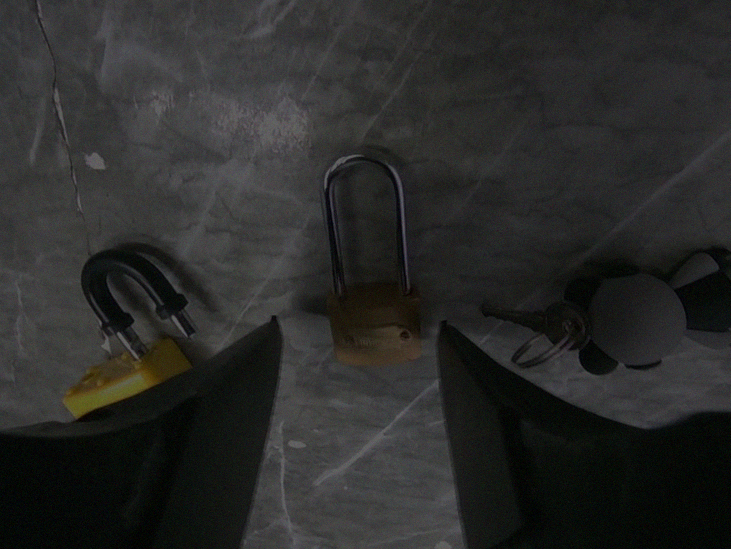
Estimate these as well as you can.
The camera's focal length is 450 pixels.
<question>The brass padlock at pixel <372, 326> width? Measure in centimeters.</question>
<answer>2.4 cm</answer>
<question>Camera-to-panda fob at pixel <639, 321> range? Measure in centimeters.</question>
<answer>12.6 cm</answer>
